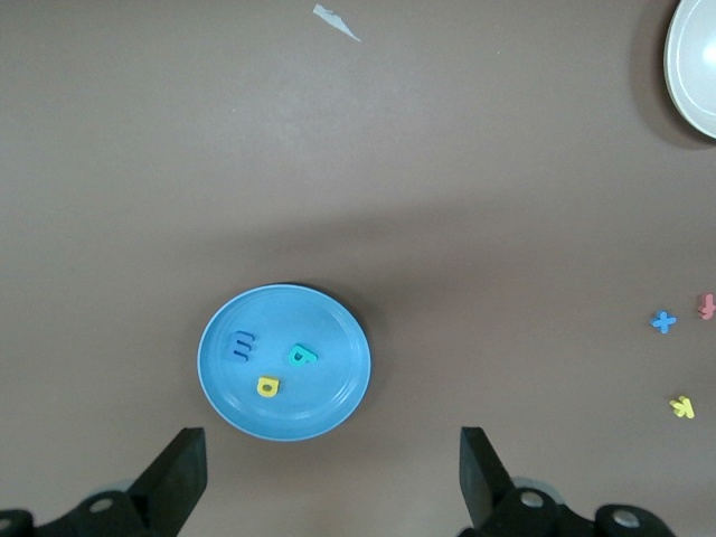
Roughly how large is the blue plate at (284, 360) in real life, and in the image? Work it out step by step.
Physical size ≈ 19.7 cm
Edge pixels: (198, 362), (369, 362)
Apparent size = 369 - 198 = 171 px
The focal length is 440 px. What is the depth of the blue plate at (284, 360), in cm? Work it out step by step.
Distance from the camera = focal length × physical size / apparent size = 440 × 19.7 / 171 = 50.7 cm
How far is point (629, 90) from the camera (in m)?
0.471
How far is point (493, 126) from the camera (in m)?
0.471
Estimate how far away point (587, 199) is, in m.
0.498
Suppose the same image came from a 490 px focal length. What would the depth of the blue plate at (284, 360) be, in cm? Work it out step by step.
Distance from the camera = focal length × physical size / apparent size = 490 × 19.7 / 171 = 56.5 cm
